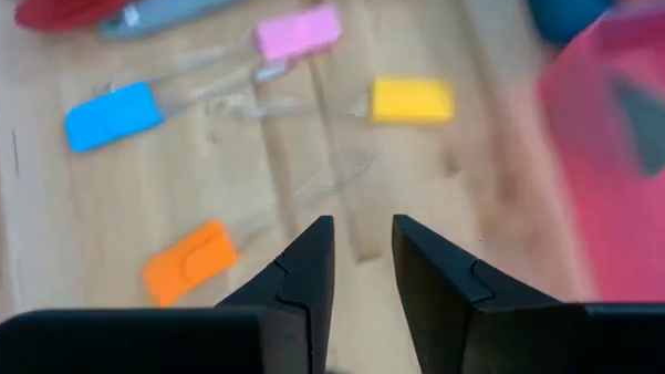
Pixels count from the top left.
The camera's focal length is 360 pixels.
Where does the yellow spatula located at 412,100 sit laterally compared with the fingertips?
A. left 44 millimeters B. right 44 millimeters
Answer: B
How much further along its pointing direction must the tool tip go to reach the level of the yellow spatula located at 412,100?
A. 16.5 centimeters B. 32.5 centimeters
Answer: A
